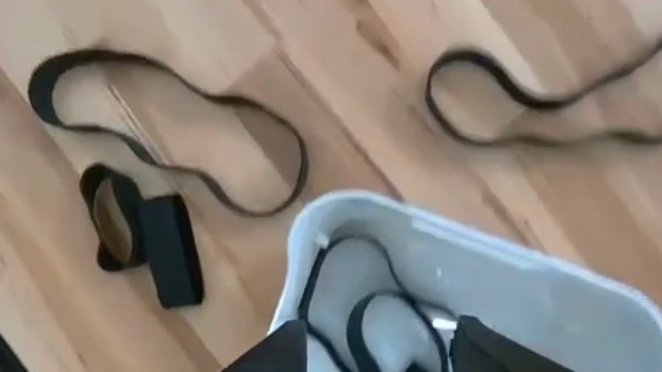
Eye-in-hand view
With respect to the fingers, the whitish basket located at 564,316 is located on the right.
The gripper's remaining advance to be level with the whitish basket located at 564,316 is 11.7 centimetres.
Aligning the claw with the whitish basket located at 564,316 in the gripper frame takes 10.3 centimetres right and 5.6 centimetres down.
